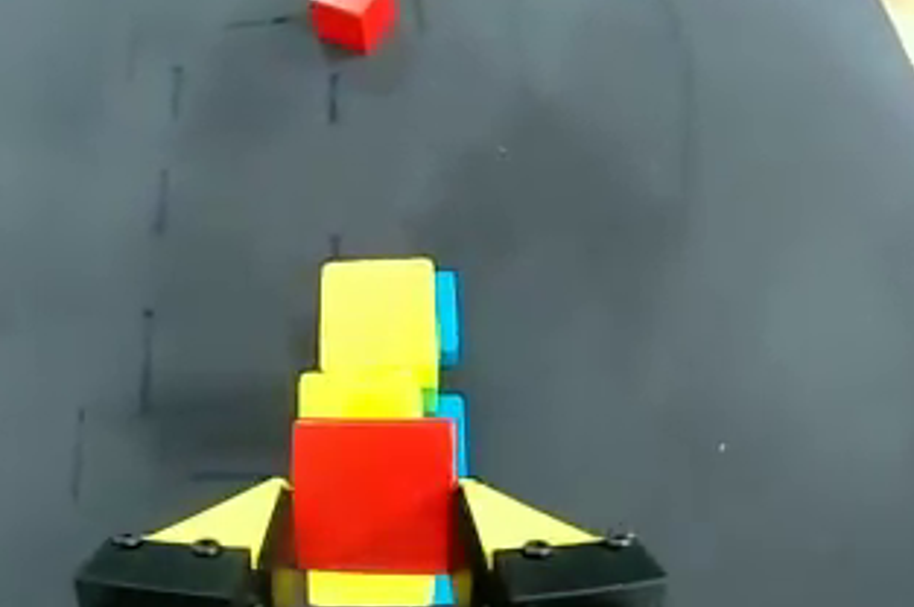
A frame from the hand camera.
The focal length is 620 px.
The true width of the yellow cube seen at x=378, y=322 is 3 centimeters.
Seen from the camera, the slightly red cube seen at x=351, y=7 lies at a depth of 28 centimeters.
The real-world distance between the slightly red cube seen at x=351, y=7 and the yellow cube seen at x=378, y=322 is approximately 18 centimeters.
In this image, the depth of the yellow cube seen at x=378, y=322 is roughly 16 centimeters.
